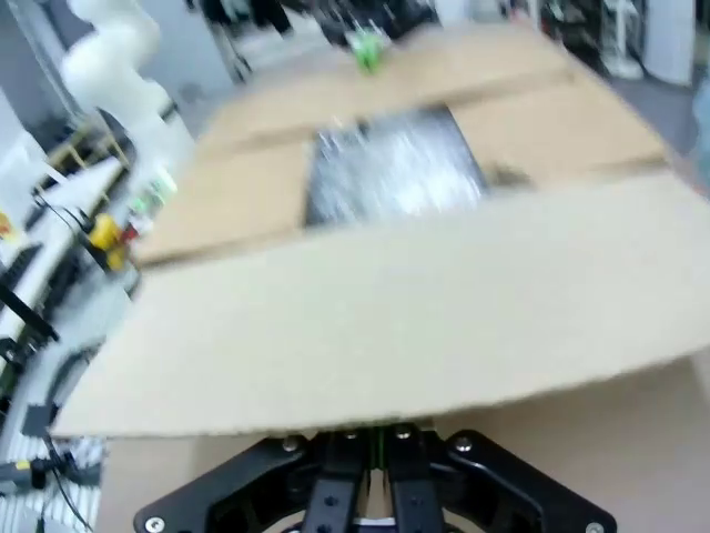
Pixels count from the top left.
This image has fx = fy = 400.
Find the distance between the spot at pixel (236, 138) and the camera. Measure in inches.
12.6 in.
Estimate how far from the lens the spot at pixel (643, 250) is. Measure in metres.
0.124 m.
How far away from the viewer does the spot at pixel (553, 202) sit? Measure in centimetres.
17.3 cm.
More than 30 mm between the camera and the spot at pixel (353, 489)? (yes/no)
Yes.
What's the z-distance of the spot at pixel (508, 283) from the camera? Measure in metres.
0.133 m.
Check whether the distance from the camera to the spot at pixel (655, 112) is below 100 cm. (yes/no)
No.
